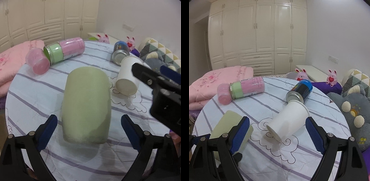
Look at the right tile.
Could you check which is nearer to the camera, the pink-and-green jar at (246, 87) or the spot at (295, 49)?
The pink-and-green jar at (246, 87).

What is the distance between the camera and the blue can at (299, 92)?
Approximately 0.260 meters.

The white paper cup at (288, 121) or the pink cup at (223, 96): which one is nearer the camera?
The white paper cup.

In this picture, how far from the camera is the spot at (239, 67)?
Approximately 1.335 meters.

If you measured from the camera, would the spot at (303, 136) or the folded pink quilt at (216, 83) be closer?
The spot at (303, 136).

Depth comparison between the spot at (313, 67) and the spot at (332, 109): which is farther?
The spot at (313, 67).

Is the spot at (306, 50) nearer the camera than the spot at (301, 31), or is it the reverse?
The spot at (301, 31).

